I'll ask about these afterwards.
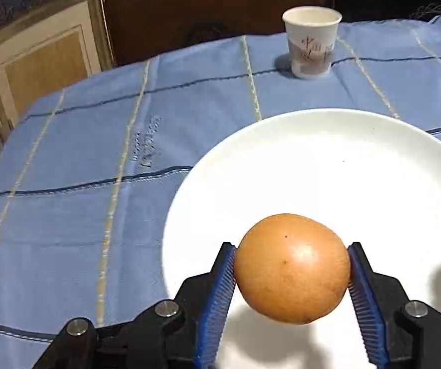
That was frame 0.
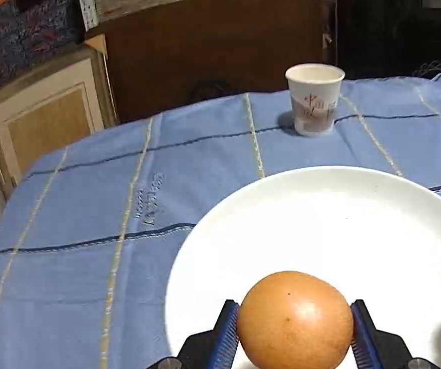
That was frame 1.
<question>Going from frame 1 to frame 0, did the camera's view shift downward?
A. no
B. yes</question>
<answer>B</answer>
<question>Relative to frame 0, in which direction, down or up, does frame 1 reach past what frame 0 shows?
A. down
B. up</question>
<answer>B</answer>
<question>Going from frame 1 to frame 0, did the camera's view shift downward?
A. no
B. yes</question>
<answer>B</answer>
